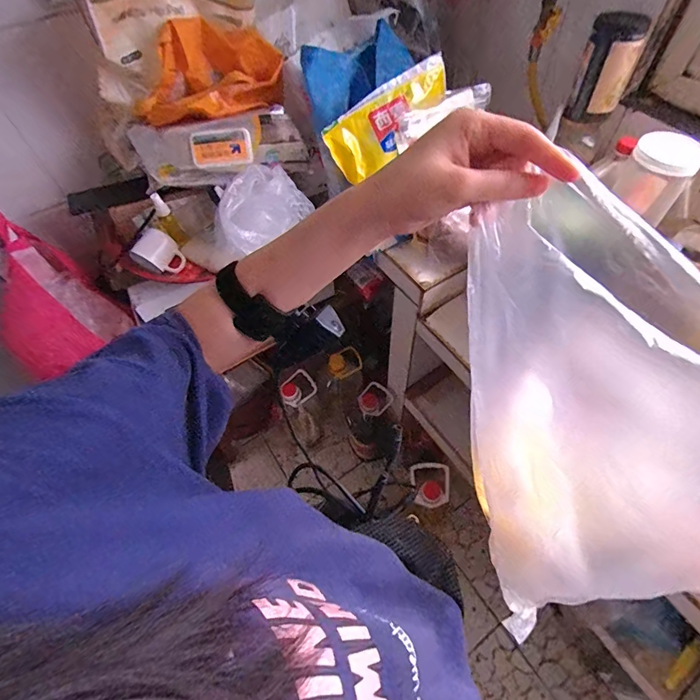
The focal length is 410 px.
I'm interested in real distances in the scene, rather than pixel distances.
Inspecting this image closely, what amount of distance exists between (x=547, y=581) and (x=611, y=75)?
2.541 feet

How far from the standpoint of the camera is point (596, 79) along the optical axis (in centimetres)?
68.6

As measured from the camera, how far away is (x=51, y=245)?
0.755m

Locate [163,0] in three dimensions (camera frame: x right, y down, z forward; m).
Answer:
(-0.255, -0.479, 0.556)

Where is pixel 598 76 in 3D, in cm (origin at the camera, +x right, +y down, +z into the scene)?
(42.2, -46.3, 67.3)

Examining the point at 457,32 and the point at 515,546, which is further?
the point at 457,32

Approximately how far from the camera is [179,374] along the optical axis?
0.313m

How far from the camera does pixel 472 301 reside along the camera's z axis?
292 mm

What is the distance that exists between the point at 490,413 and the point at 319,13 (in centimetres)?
71.9

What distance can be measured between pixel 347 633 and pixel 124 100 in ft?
2.497

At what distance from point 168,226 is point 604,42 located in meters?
0.793

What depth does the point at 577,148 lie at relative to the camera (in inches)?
30.61

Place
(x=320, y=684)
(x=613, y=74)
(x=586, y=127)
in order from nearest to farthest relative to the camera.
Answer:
(x=320, y=684) < (x=613, y=74) < (x=586, y=127)

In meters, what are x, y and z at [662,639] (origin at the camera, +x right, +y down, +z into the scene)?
(0.597, 0.553, 0.774)

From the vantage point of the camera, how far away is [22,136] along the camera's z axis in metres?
0.900

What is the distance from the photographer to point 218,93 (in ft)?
2.127

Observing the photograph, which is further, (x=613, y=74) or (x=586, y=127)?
(x=586, y=127)

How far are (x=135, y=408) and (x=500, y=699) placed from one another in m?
1.276

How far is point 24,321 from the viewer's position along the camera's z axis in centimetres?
81.0

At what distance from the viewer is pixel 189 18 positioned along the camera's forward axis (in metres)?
0.591

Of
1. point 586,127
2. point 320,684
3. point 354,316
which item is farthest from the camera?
point 354,316

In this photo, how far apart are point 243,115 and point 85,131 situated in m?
0.504
